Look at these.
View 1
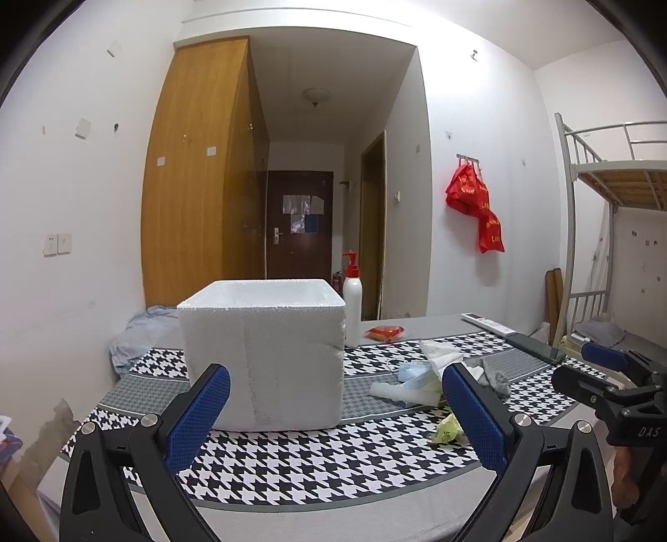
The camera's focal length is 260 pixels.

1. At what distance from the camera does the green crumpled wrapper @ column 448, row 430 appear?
Maybe 24.1 cm.
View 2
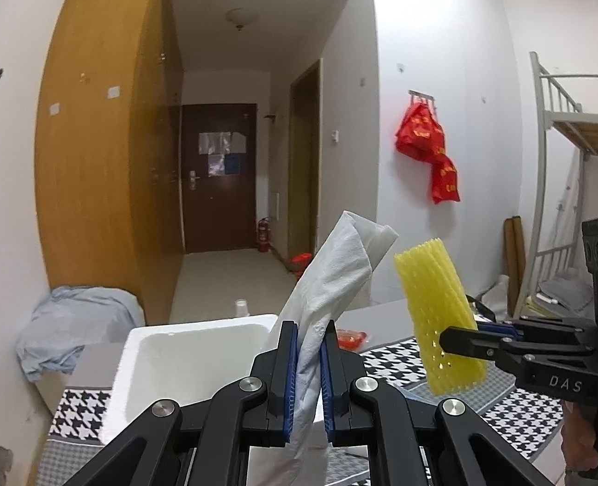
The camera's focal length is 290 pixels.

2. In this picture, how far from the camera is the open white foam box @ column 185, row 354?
About 29.3 cm from the camera.
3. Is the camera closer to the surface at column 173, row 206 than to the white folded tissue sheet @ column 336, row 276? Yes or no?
no
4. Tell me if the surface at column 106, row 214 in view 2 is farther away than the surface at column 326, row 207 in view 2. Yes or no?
no
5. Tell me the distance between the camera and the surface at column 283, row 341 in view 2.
The depth is 9.9 cm.
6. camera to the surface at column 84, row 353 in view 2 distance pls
It's roughly 44.1 cm from the lens.
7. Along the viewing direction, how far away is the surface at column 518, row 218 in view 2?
It's about 192.9 cm away.
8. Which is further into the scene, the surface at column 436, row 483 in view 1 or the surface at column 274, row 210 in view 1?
The surface at column 274, row 210 in view 1 sits farther back.
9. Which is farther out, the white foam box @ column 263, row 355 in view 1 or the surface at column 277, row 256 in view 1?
I'd go with the surface at column 277, row 256 in view 1.
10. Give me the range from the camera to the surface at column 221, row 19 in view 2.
Roughly 195.5 cm.
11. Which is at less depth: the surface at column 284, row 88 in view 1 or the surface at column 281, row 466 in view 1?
the surface at column 281, row 466 in view 1
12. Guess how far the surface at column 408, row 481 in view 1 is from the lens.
Estimated at 19.8 cm.
